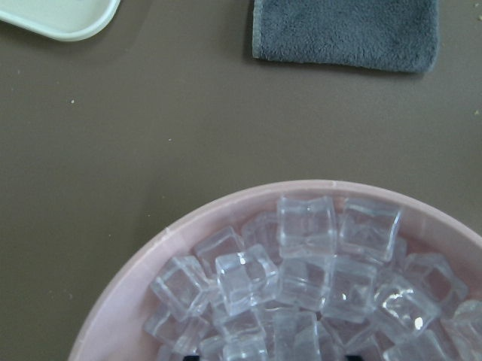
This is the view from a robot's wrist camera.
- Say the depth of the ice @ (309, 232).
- Looks like 154 mm.
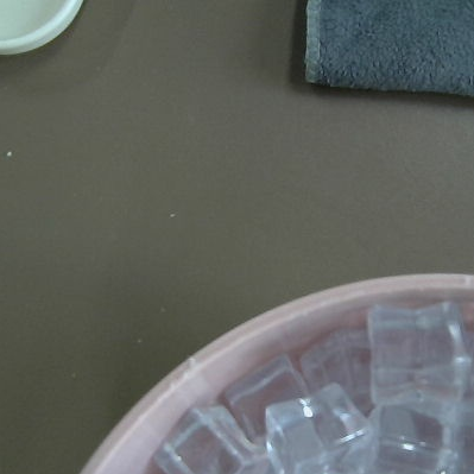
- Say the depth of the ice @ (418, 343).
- Looks like 146 mm.
